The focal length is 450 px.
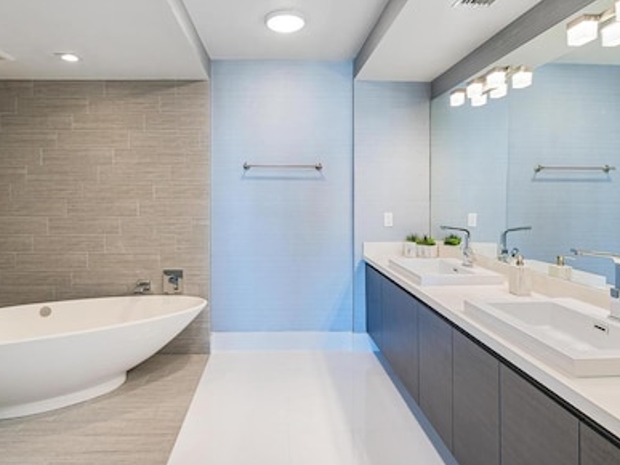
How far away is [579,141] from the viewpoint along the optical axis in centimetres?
221

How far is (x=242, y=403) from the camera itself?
118 inches

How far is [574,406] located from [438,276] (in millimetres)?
1431

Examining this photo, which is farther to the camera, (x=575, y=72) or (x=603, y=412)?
(x=575, y=72)

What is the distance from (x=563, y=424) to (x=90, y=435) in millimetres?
2387

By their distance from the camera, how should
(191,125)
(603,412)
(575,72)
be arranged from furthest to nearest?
(191,125) > (575,72) > (603,412)

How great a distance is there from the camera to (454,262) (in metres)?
3.46

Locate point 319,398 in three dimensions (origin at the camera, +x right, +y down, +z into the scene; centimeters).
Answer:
(6, 109, 310)

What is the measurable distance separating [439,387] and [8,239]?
3529mm

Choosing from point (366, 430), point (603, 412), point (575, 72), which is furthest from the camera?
point (366, 430)

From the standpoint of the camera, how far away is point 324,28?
306 cm

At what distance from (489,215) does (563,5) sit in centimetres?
138

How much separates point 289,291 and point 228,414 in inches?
52.1

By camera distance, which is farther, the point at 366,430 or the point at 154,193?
the point at 154,193

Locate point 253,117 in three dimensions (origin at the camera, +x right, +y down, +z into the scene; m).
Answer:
(-0.49, -1.00, 3.84)

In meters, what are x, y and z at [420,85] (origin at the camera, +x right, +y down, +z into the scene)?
(0.97, -1.31, 3.97)

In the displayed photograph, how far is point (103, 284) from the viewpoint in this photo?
3786 mm

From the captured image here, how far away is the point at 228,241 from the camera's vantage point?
12.8 feet

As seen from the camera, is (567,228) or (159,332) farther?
(159,332)

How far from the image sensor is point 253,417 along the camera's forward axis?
9.21 feet

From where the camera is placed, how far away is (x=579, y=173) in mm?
2209

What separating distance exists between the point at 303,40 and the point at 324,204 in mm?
1371

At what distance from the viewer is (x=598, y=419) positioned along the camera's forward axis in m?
1.19
